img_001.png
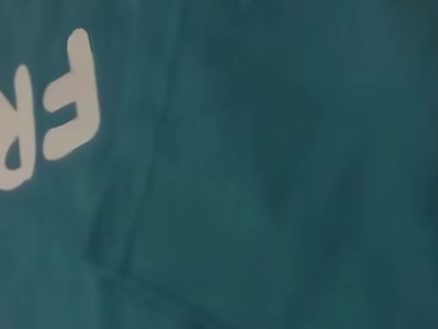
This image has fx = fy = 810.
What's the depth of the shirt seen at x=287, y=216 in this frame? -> 0.246m
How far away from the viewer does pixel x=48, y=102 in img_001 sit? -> 0.333m
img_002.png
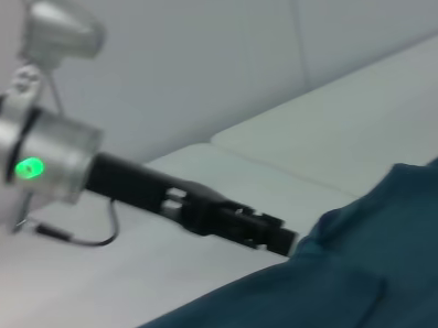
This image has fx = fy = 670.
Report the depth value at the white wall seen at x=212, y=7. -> 0.931m
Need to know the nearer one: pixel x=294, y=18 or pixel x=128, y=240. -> Pixel x=128, y=240
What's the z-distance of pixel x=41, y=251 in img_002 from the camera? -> 0.747m
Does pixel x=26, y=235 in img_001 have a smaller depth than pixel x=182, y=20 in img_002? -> Yes
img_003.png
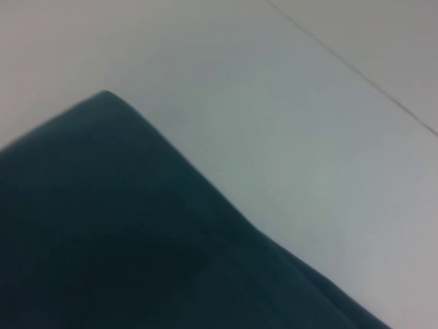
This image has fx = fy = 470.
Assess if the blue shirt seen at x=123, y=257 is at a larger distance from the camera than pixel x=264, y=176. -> No
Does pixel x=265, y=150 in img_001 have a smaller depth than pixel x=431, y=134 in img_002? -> Yes
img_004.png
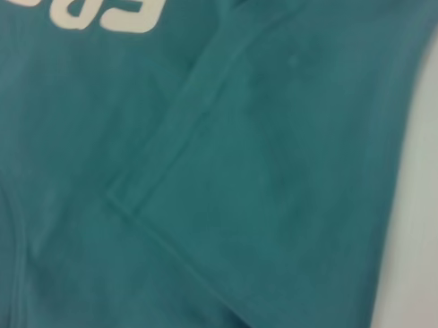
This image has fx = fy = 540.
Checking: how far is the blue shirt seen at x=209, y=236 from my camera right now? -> 0.254m
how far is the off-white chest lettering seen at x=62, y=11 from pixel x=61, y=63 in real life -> 0.035m
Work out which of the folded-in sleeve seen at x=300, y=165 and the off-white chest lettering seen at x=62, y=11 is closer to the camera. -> The folded-in sleeve
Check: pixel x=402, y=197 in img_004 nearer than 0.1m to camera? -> No
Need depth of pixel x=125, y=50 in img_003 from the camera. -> 0.322m
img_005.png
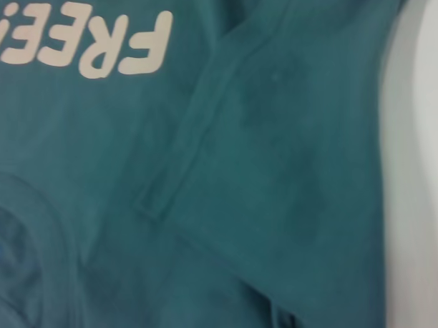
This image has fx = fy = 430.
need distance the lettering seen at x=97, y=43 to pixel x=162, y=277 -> 0.181m
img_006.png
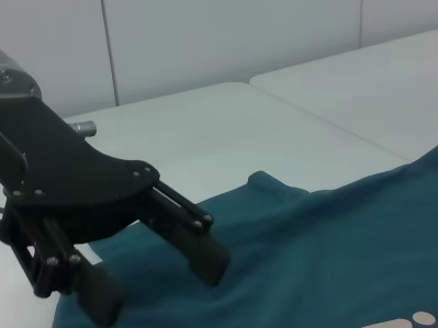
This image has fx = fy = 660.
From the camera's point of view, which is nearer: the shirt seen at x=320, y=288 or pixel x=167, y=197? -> Pixel x=167, y=197
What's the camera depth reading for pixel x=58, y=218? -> 0.317m
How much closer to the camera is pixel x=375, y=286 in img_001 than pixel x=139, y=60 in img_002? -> 0.678m
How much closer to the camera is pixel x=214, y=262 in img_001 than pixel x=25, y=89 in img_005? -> 0.073m
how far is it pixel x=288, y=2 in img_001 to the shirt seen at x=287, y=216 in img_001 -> 0.069m
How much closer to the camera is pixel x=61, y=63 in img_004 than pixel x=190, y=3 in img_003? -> 0.064m
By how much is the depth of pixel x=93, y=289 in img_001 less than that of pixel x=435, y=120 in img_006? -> 0.434m
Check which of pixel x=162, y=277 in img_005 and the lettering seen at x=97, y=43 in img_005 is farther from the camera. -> The lettering seen at x=97, y=43 in img_005
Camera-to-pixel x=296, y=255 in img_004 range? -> 0.241m
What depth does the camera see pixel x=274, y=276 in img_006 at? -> 0.478m
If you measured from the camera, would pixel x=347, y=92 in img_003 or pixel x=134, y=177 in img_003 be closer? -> Pixel x=134, y=177 in img_003
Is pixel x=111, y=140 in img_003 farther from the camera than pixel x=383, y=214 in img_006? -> No
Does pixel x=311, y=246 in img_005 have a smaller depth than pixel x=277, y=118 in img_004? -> Yes
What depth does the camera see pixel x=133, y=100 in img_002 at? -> 0.914m
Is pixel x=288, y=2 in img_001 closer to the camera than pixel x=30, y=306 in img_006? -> Yes
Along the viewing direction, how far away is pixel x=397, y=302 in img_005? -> 0.202m
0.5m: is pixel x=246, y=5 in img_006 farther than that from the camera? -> Yes
